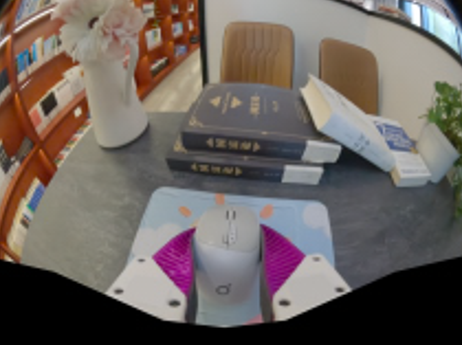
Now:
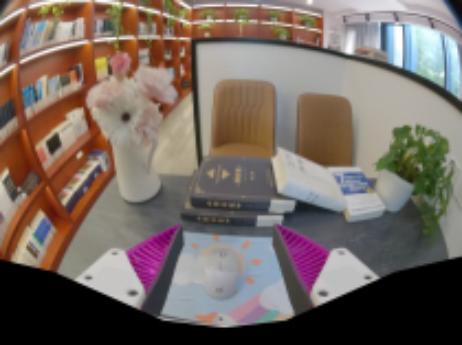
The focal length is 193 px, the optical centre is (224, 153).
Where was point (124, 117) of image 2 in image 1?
[91, 22]
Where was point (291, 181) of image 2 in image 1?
[337, 113]
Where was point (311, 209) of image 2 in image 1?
[354, 164]
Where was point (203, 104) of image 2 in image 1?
[211, 48]
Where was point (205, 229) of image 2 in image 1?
[203, 185]
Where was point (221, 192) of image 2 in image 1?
[229, 125]
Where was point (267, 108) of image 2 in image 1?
[284, 53]
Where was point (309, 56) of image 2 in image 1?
[328, 6]
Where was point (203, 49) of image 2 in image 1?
out of view
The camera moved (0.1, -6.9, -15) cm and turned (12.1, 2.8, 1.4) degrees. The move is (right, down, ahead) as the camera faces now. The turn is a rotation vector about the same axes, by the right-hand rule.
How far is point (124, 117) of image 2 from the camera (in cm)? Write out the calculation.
Match in image 1: (91, 22)
Lens distortion: too large to triangulate
Depth by eye ~ 34.2 cm
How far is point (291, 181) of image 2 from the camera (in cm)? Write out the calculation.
Match in image 1: (337, 113)
Lens distortion: too large to triangulate
Depth by eye ~ 39.2 cm
